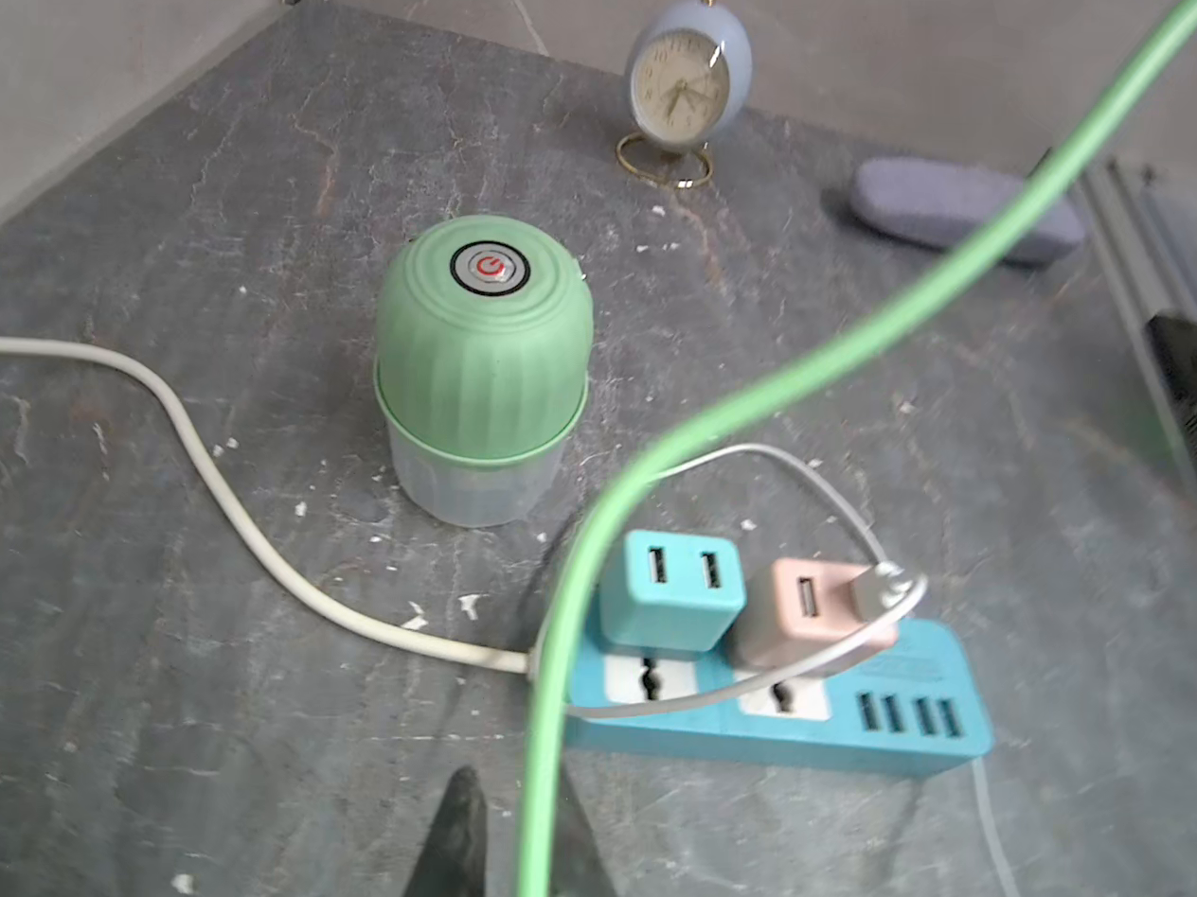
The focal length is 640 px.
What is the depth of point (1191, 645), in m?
0.293
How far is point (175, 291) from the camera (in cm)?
36.9
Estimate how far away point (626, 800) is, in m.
0.237
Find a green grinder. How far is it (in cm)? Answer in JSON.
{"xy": [485, 320], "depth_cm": 21.6}
